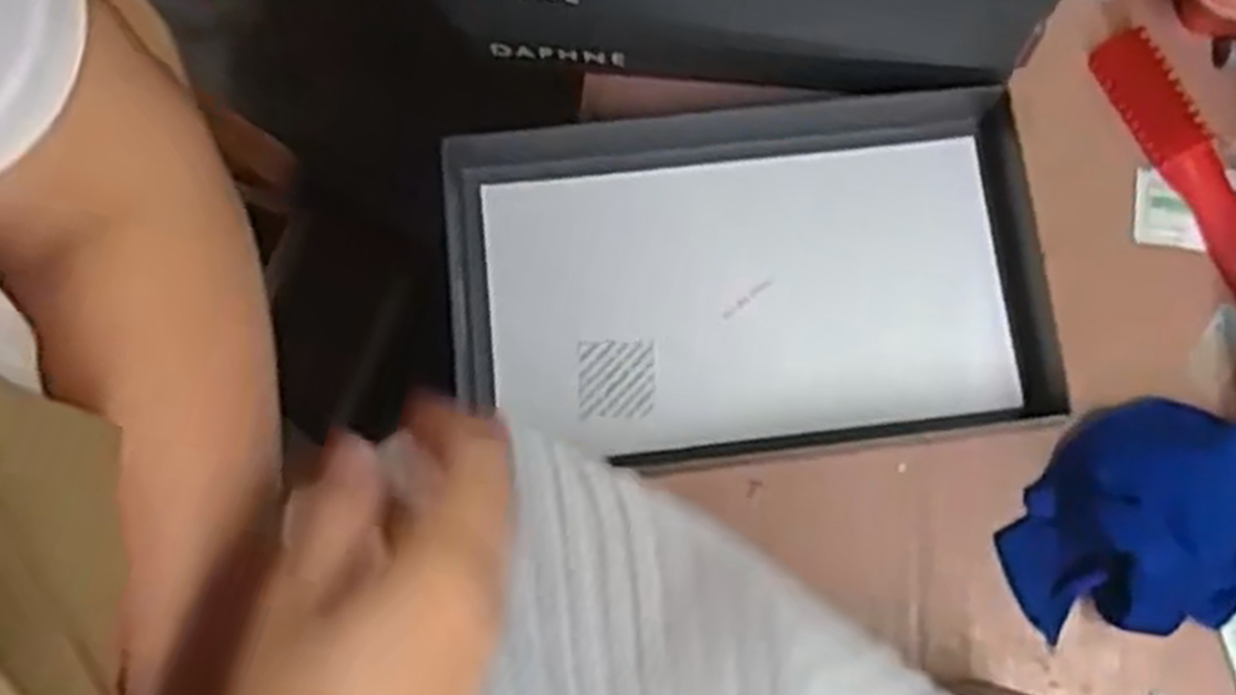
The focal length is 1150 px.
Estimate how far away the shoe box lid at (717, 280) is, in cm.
61.2
